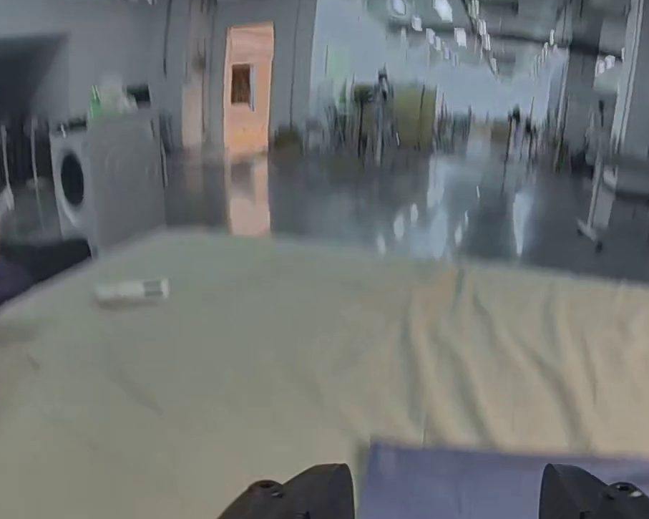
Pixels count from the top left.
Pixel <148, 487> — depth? 368 millimetres or so.
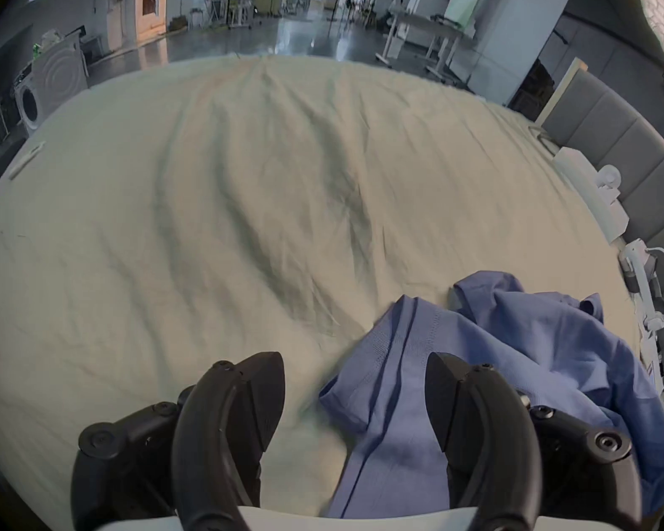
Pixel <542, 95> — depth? 2030 millimetres or so.
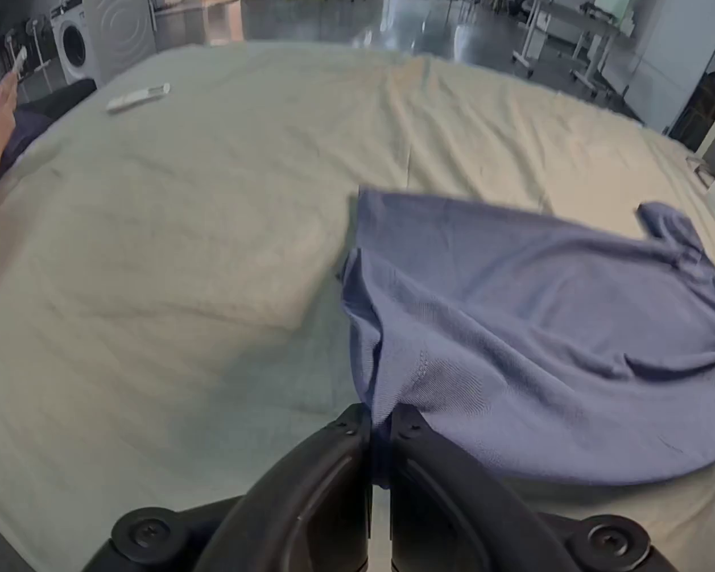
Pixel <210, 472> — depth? 204 millimetres or so.
